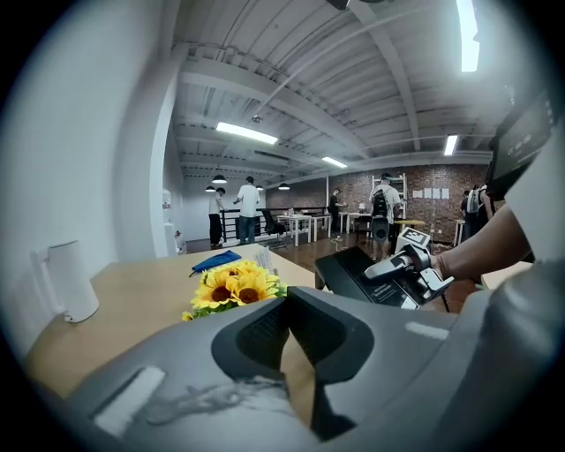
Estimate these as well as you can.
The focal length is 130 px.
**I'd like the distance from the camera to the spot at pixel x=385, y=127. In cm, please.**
231.6 centimeters.

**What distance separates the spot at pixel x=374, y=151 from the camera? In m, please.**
3.652 meters.

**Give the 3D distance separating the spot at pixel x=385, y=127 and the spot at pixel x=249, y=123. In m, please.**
3.193 meters.

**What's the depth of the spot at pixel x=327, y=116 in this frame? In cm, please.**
219.4 centimeters.

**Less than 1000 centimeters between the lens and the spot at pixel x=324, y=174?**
Yes.

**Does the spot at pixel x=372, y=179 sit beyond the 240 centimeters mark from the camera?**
Yes.

